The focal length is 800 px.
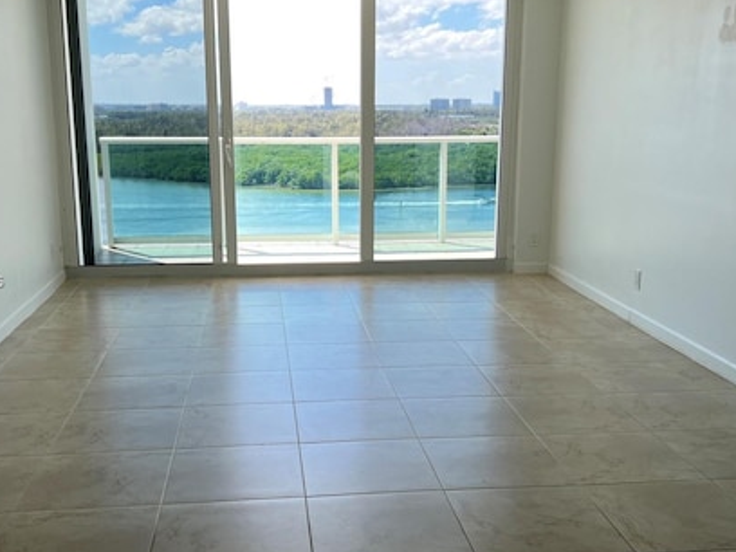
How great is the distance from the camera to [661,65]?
4448 mm

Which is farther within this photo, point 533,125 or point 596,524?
point 533,125

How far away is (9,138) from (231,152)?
1723mm

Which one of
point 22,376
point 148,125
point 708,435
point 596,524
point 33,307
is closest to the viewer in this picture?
point 596,524

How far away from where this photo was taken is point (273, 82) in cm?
615

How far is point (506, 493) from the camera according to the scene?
266 centimetres

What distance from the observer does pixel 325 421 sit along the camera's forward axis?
3.25 m

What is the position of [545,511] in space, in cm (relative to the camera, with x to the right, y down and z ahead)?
(57, 75, 254)

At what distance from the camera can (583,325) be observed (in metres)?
4.78

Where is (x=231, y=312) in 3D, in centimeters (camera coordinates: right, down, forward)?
(-86, 23, 500)

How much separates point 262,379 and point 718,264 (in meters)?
2.28

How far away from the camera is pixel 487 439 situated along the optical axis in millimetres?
3090

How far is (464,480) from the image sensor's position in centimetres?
274

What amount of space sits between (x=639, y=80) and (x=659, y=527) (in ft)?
9.99

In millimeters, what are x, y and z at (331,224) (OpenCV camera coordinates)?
(-307, -423, 6557)

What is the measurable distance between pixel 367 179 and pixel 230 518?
4.04 metres

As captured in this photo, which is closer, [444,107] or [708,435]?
[708,435]

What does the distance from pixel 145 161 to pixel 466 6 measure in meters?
2.70

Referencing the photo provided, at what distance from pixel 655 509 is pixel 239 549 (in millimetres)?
1323

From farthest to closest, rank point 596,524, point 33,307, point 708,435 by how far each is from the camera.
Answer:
point 33,307
point 708,435
point 596,524

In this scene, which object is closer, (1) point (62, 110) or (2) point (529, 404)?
(2) point (529, 404)

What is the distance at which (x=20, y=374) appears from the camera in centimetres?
381

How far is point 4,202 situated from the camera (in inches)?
176
